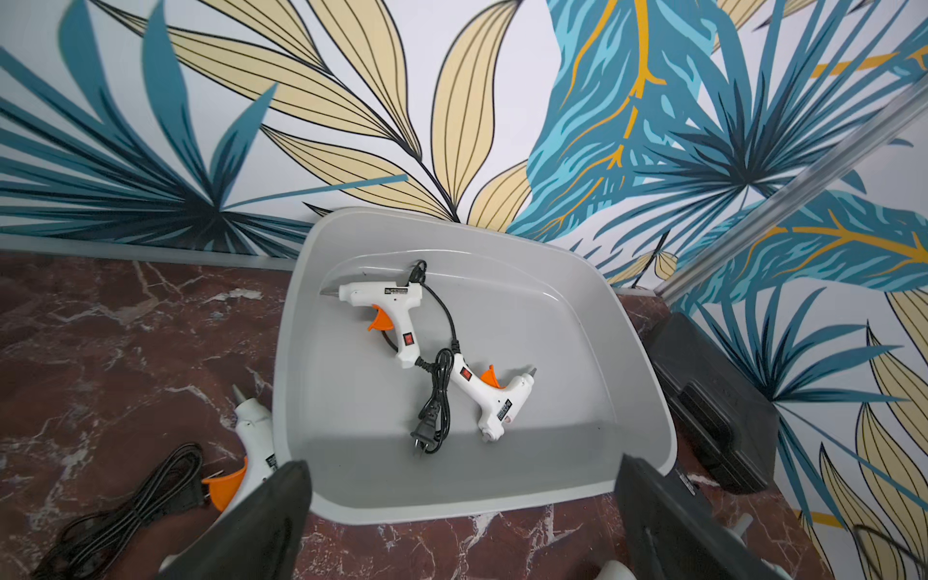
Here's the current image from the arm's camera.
Query: My fingers vs the white glue gun seen at column 391, row 297: how far apart, left to right? (in cm) Positive means left.
Result: 9.0
Query: How much more forward travel do the fingers need to be level with the white glue gun seen at column 391, row 297? (in cm)
Result: 30.1
